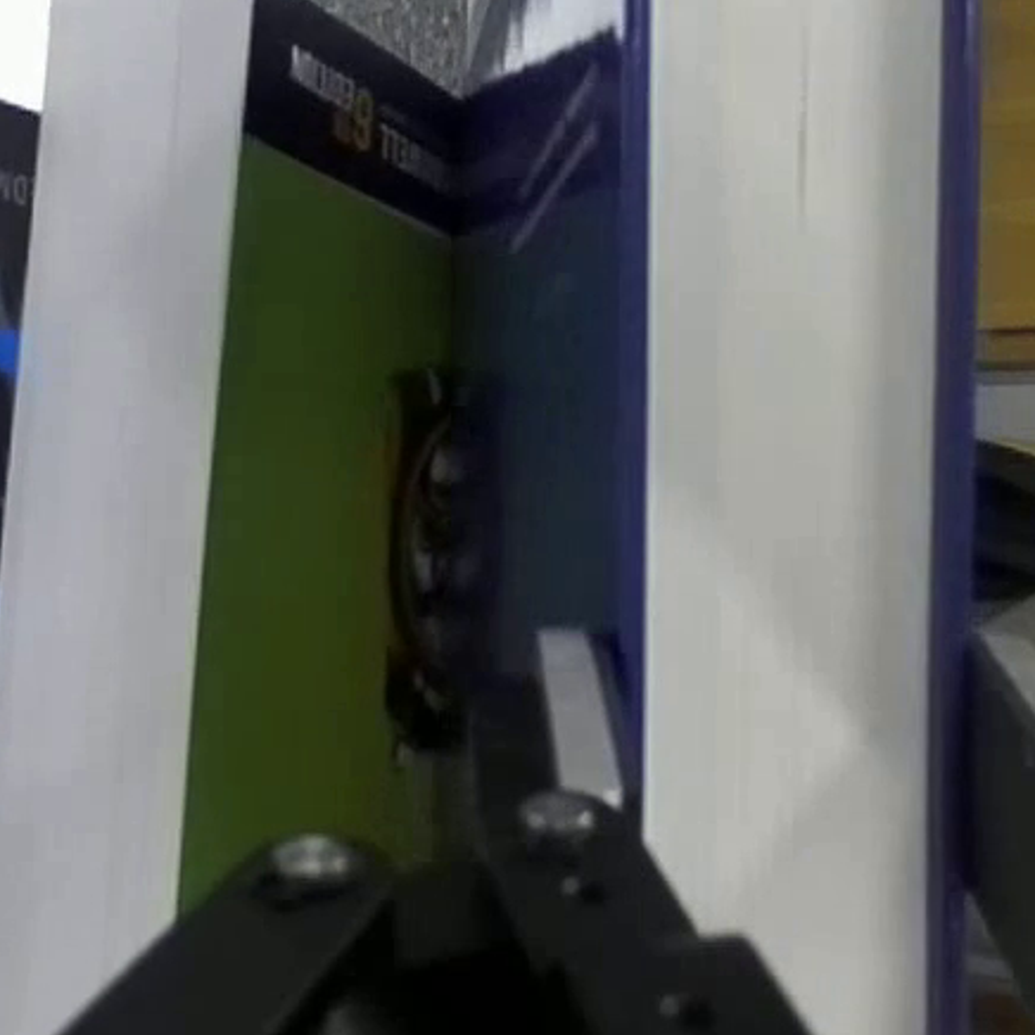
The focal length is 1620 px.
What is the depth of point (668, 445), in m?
0.167
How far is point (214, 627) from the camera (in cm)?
27.0
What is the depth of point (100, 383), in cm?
28.2
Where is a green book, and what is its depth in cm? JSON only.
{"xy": [210, 720], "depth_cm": 27.0}
